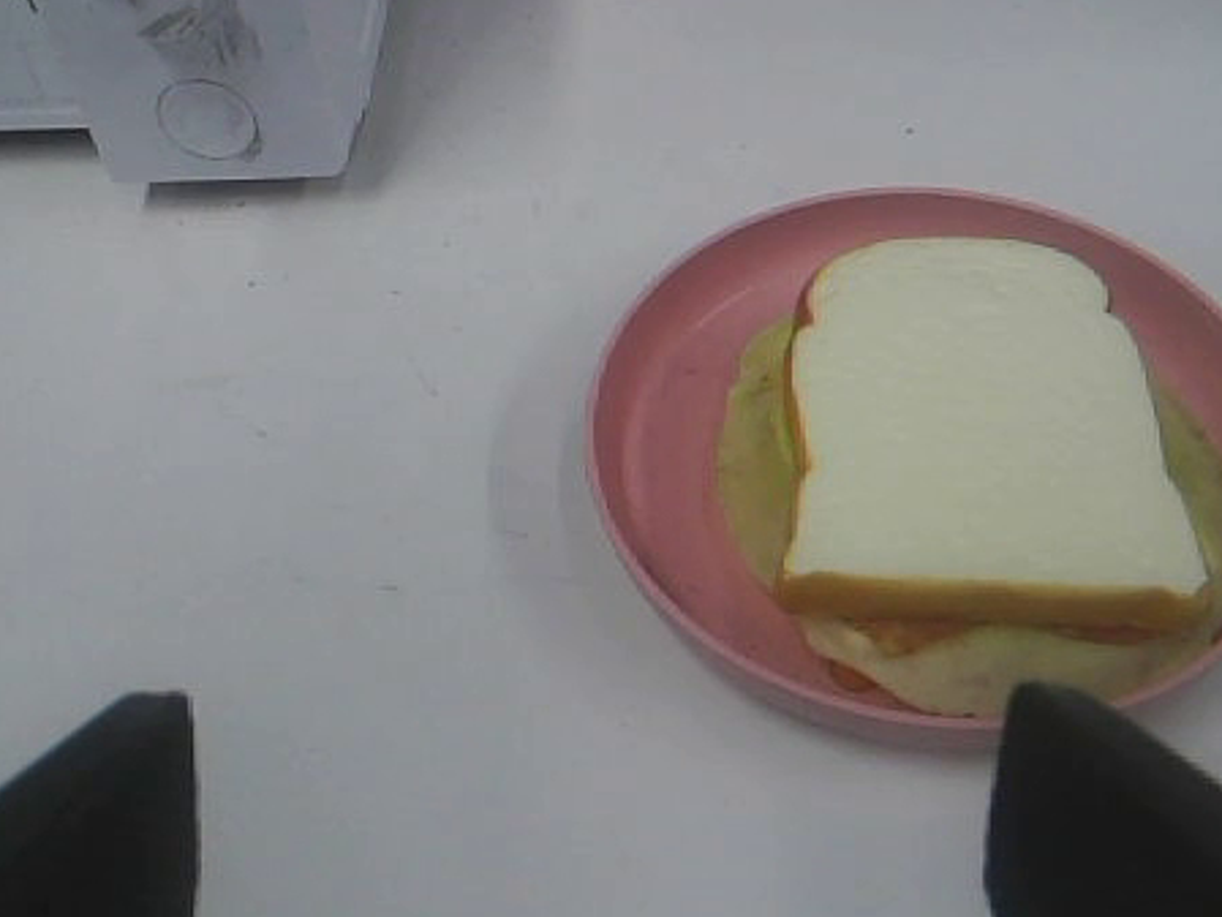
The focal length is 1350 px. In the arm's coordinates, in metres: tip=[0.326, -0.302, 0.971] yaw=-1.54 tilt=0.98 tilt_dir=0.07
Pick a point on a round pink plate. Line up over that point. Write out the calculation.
Round pink plate: pixel (662, 417)
Where the gripper would land: below the picture
Error right in the picture ≈ 0.016 m
Error up in the picture ≈ 0.220 m
Picture right, in the arm's axes = (cos(yaw), sin(yaw)) = (cos(-1.54), sin(-1.54)) = (0.031, -1.000)
Picture up, in the arm's axes = (-sin(yaw), cos(yaw)) = (1.000, 0.031)
Move = error right · picture right + error up · picture up = 0.016 · (0.031, -1.000) + 0.220 · (1.000, 0.031) = (0.220, -0.009) m
New position = tip + move = (0.326, -0.302) + (0.220, -0.009) = (0.546, -0.311) m
Distance to move = √(0.220² + (-0.009)²) = 0.220 m
Already lined up (within 0.02 m)? 0.220 ≥ 0.02, so no
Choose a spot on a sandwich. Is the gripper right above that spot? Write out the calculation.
Sandwich: pixel (981, 450)
Where the gripper would land: below the picture
Error right in the picture ≈ 0.101 m
Error up in the picture ≈ 0.169 m
Picture right, in the arm's axes = (cos(yaw), sin(yaw)) = (cos(-1.54), sin(-1.54)) = (0.031, -1.000)
Picture up, in the arm's axes = (-sin(yaw), cos(yaw)) = (1.000, 0.031)
Move = error right · picture right + error up · picture up = 0.101 · (0.031, -1.000) + 0.169 · (1.000, 0.031) = (0.172, -0.096) m
New position = tip + move = (0.326, -0.302) + (0.172, -0.096) = (0.498, -0.398) m
Distance to move = √(0.172² + (-0.096)²) = 0.197 m
Lined up (within 0.02 m)? 0.197 ≥ 0.02, so no
